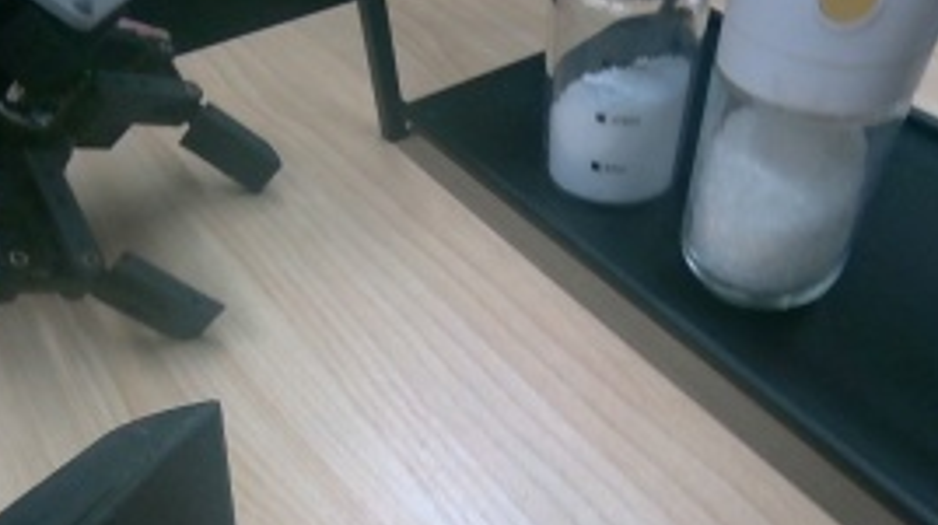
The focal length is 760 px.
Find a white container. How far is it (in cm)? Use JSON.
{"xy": [834, 19], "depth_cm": 20.0}
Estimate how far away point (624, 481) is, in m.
0.239
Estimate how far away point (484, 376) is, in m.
0.271
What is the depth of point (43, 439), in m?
0.254
